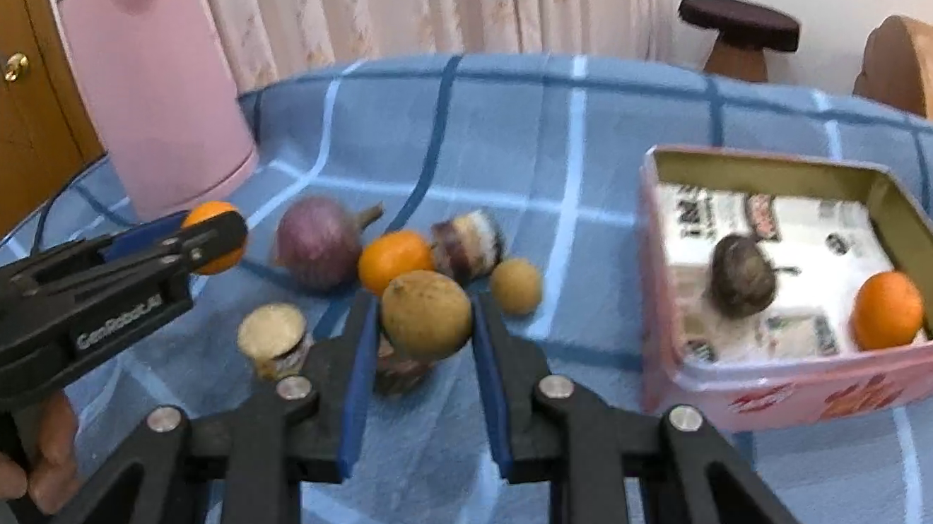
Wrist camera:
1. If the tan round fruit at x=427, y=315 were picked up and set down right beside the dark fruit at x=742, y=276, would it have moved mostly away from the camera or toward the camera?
away from the camera
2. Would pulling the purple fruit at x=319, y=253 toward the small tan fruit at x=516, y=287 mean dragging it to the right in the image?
yes
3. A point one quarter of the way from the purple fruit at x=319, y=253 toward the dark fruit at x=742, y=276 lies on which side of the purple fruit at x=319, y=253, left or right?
right
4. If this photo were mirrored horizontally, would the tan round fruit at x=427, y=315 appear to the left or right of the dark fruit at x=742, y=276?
right
